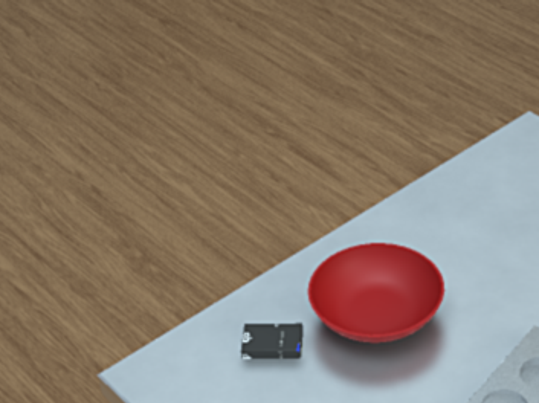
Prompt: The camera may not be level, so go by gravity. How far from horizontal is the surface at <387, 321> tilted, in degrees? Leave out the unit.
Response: 0

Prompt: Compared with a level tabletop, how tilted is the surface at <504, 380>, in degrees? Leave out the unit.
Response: 0

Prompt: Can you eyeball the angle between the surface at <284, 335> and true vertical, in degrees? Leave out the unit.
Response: 90

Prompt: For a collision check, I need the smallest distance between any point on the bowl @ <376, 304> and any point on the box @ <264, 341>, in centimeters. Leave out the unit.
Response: 1.8

